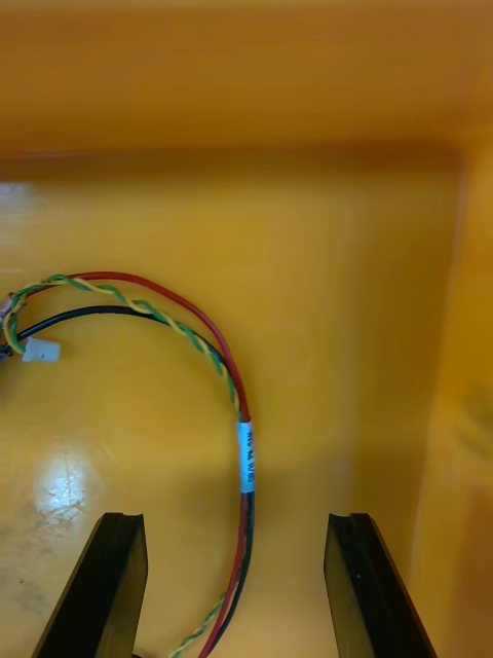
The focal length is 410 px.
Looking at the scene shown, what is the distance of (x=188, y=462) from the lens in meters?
0.124

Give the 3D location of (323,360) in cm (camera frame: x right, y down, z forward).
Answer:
(2.4, 0.9, 11.6)

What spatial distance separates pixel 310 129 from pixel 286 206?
1.8 cm

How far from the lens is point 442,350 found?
117 millimetres

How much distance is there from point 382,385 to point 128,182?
90 millimetres

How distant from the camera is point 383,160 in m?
0.101

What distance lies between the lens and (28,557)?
0.131 metres

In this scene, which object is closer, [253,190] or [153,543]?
[253,190]

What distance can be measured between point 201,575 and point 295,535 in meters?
0.035

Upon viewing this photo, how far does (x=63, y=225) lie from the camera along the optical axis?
0.100 metres

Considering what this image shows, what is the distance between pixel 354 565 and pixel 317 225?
0.082 meters

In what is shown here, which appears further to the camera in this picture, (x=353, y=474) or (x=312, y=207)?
(x=353, y=474)

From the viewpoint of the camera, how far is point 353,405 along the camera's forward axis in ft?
0.399

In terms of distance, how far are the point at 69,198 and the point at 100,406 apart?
0.187 ft

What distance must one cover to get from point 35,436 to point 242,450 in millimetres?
61

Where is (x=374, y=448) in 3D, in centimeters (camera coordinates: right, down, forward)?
(4.3, 3.8, 12.7)

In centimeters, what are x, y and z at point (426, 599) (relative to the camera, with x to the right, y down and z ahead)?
(6.4, 9.2, 13.7)

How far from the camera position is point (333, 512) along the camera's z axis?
0.133 metres

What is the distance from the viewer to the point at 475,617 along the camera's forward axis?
0.370 feet

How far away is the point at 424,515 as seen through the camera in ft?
0.437

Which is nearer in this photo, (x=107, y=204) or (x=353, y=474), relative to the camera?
(x=107, y=204)
